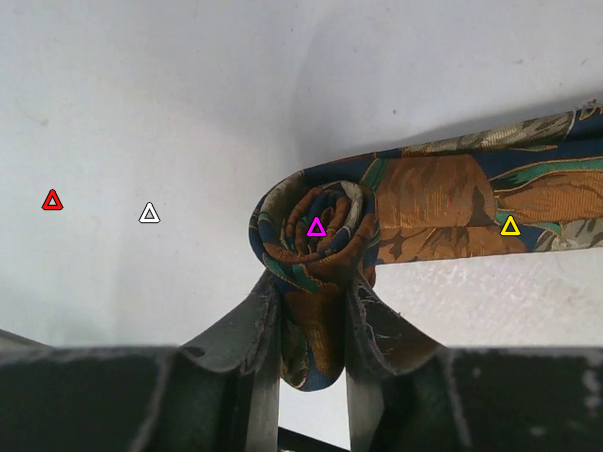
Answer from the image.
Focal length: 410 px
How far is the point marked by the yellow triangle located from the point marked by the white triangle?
About 16.8 centimeters, straight-line.

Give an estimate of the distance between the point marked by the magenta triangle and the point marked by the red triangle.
Around 15.1 centimeters.

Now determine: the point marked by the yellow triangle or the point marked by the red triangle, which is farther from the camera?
The point marked by the red triangle is further away.

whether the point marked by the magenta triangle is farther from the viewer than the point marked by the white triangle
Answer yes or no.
No

